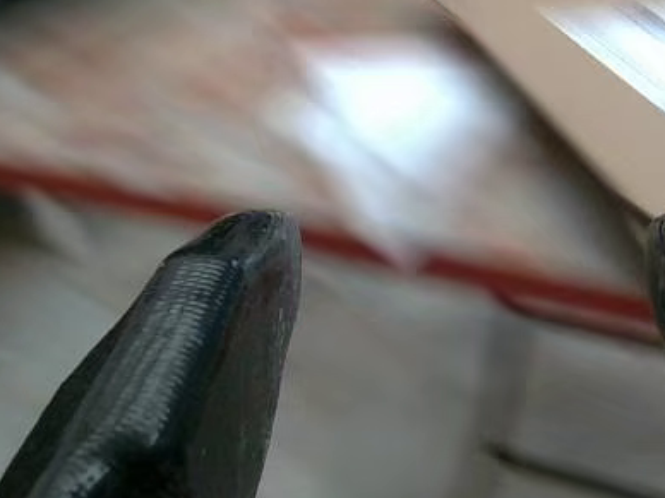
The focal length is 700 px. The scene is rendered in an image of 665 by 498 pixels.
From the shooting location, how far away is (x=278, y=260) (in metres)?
0.091

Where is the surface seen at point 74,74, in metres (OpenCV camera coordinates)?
(-0.137, -0.094, 0.386)

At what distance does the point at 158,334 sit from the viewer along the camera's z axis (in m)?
0.068

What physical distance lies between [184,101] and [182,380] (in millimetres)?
296

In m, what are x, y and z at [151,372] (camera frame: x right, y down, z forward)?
(-0.015, 0.011, 0.064)

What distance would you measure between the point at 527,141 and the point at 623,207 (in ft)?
0.211

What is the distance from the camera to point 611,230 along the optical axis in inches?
8.57

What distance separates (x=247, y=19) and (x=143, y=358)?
1.274 ft

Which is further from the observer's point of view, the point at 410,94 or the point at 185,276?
the point at 410,94

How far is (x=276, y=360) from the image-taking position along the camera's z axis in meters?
0.096

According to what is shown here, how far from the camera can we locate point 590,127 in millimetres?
241

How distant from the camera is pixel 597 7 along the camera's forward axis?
13.30 inches

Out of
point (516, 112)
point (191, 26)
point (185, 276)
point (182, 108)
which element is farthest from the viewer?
point (191, 26)

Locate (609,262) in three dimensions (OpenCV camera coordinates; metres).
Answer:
(0.084, 0.004, 0.207)

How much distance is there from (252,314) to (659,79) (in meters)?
0.248

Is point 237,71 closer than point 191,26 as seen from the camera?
Yes

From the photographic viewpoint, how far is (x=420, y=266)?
22.8cm

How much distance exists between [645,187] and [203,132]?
0.620 feet

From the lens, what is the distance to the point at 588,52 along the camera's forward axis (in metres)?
0.292

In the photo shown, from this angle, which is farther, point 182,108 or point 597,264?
point 182,108

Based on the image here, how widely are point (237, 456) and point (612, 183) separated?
174 millimetres

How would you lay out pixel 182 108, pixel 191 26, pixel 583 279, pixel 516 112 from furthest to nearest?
1. pixel 191 26
2. pixel 182 108
3. pixel 516 112
4. pixel 583 279

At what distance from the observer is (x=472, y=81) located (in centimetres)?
30.6
